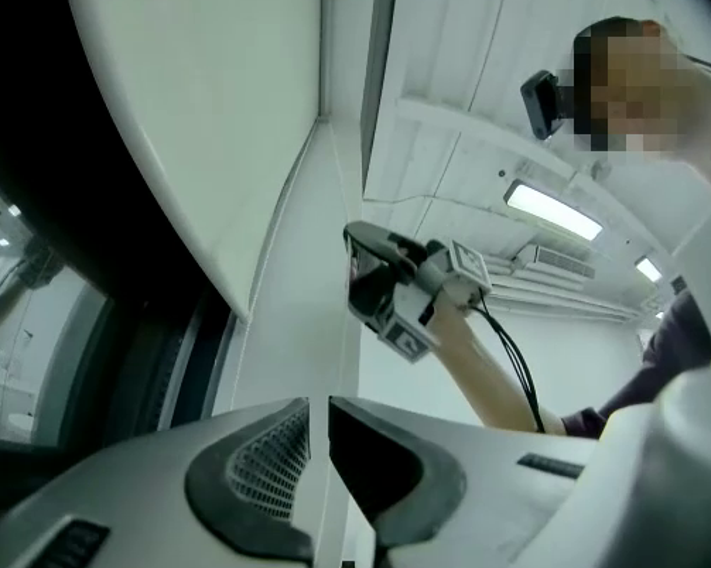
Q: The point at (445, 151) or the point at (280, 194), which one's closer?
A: point at (280, 194)
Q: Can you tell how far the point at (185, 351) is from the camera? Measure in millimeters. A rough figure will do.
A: 252
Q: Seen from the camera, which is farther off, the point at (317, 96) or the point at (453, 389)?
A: point at (453, 389)
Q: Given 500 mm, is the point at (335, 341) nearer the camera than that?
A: Yes.
